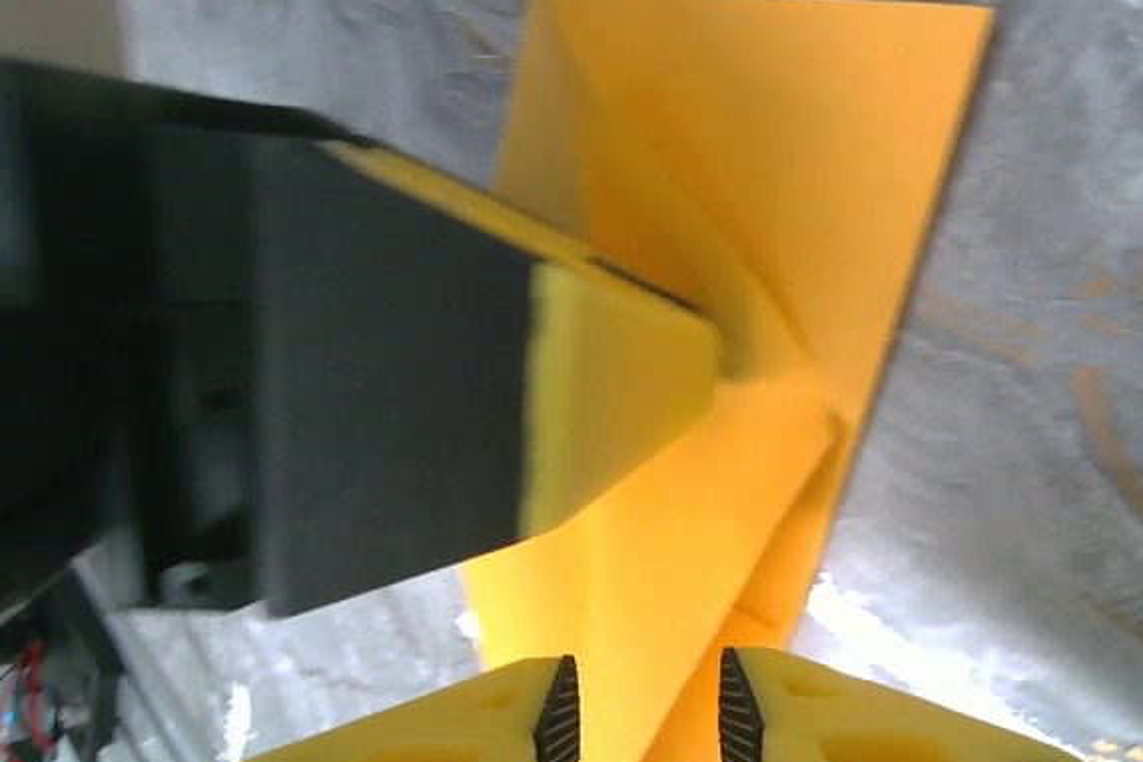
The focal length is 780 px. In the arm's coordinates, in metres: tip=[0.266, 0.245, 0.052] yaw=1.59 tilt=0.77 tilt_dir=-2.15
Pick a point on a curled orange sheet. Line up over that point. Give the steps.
Curled orange sheet: pixel (747, 144)
Where the gripper would land: (810, 602)
Error right in the image ≈ -0.010 m
Error up in the image ≈ 0.075 m
Image right, in the arm's axes = (cos(yaw), sin(yaw)) = (cos(1.59), sin(1.59)) = (-0.019, 1.000)
Image up, in the arm's axes = (-sin(yaw), cos(yaw)) = (-1.000, -0.019)
Move = error right × image right + error up × image up = -0.010 × (-0.019, 1.000) + 0.075 × (-1.000, -0.019) = (-0.075, -0.011) m
Target = tip + move = (0.266, 0.245) + (-0.075, -0.011) = (0.191, 0.234) m
Length of the move = √((-0.075)² + (-0.011)²) = 0.076 m
Lined up before the move (within 0.02 m)? 0.076 ≥ 0.02, so no
